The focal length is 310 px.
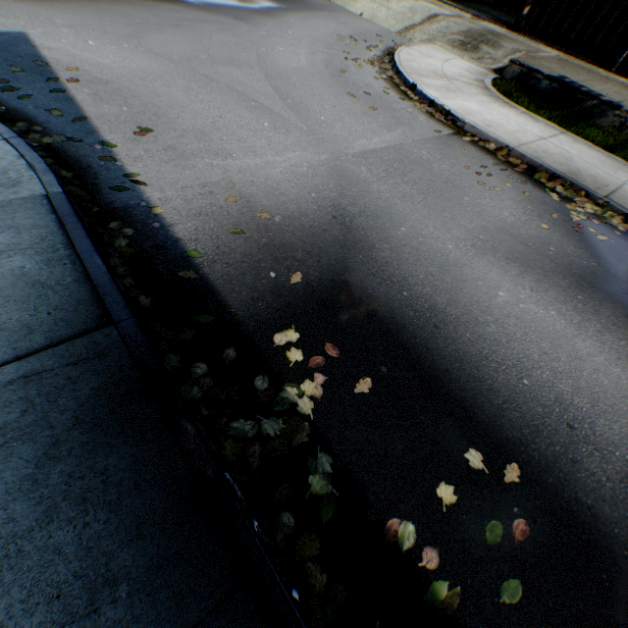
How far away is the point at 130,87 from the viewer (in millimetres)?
5129

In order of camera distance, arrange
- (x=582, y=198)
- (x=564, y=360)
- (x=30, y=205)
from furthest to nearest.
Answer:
(x=582, y=198) > (x=564, y=360) > (x=30, y=205)

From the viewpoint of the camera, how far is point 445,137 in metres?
6.56

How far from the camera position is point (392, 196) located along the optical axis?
4.67 m

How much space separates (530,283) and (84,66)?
772 cm

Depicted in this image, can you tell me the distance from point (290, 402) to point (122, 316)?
1.45m

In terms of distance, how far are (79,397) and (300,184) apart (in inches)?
141

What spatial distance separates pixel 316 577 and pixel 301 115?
656 cm

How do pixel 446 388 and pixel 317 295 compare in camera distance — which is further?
pixel 317 295

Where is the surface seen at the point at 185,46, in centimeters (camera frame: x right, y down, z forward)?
(-278, -579, 680)

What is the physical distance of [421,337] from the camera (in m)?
3.12

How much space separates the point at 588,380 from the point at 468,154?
194 inches

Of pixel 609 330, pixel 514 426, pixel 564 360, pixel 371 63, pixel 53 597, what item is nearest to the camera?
pixel 53 597

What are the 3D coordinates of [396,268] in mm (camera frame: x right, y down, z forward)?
(974, -536, 3688)

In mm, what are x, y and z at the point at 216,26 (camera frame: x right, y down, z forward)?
(-2543, -7502, 8180)

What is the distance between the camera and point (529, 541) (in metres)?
2.19

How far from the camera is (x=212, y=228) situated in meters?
3.48

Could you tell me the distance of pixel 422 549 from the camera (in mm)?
2031

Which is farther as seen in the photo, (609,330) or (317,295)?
(609,330)

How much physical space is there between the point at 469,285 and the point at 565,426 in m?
1.70

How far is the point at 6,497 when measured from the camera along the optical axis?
1633 mm

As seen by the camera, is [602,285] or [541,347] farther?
[602,285]

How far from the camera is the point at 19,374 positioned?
2.00 metres
